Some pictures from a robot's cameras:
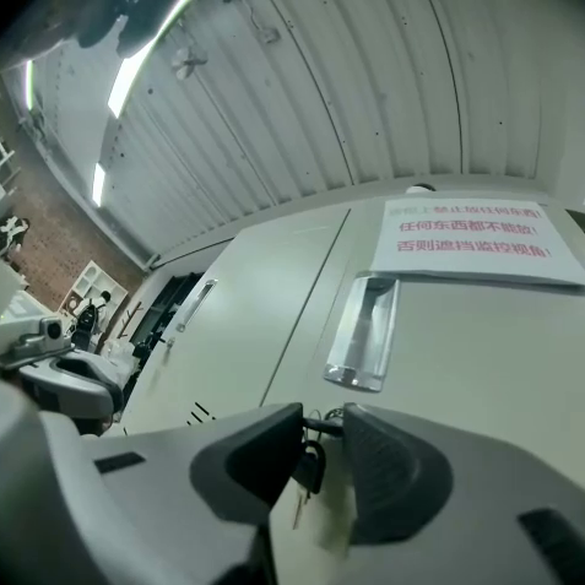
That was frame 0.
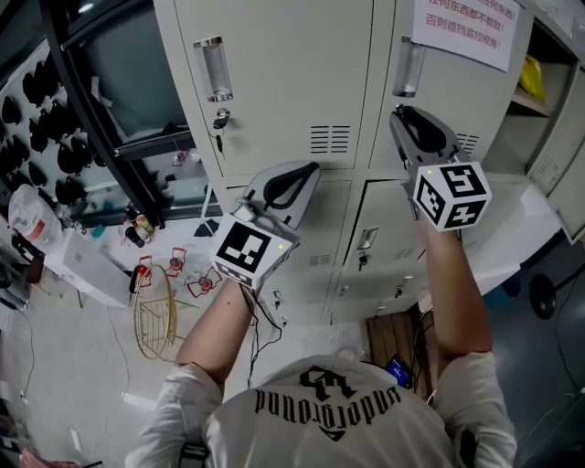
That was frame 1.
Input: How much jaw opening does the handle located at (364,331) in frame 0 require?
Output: 42 millimetres.
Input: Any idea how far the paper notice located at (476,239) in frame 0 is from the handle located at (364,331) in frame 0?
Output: 146 millimetres.
